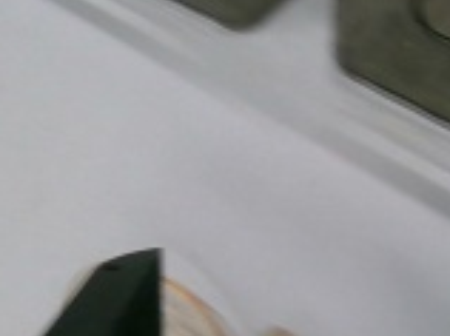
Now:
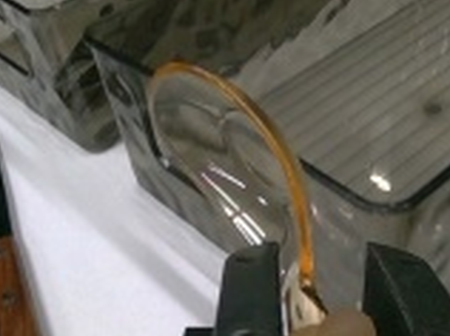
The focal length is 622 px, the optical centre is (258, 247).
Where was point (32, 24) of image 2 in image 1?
out of view
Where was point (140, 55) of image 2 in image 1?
out of view
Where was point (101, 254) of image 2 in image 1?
out of view
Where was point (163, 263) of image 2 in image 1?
out of view
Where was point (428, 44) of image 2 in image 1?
out of view
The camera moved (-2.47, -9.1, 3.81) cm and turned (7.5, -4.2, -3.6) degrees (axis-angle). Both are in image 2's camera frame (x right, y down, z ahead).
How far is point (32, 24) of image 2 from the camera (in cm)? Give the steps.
In image 1: out of view, so can't triangulate
Depth ≈ 25.9 cm
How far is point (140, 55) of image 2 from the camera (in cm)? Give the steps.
In image 1: out of view, so can't triangulate
Depth ≈ 26.1 cm
